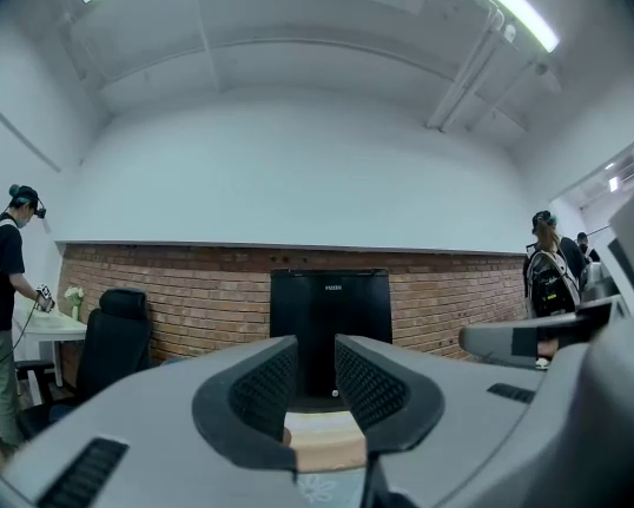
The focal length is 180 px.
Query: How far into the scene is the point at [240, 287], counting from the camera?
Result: Roughly 101.0 centimetres
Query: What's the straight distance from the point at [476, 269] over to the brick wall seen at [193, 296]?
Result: Roughly 214.5 centimetres
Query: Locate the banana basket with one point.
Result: No banana basket in view, so I can't say.
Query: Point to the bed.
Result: I can't tell, because I don't see any bed.
